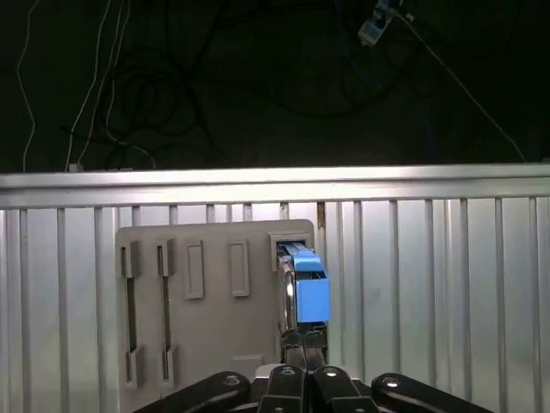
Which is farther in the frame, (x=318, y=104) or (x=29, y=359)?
(x=318, y=104)

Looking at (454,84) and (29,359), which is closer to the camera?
(29,359)

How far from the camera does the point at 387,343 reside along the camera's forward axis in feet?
1.210

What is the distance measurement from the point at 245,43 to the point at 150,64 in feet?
1.121

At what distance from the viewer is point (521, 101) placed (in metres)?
1.228

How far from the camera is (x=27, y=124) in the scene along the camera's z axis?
1189 mm

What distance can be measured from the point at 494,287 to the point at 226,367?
30.6 cm

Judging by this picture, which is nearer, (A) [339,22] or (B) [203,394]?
(B) [203,394]

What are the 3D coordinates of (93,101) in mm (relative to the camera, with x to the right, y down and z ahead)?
(-642, -385, 1191)

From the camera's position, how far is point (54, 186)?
0.357 metres

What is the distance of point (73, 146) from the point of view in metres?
1.188

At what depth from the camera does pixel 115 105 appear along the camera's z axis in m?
1.191

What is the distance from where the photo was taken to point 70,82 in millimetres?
1192

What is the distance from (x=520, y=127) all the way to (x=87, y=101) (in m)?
1.564

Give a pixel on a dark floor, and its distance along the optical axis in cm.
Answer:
(259, 77), 119.7 cm

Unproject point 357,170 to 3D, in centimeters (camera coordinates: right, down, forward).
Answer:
(8.9, -4.3, 36.8)

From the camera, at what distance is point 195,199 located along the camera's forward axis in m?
0.363

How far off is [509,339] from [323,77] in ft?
3.407
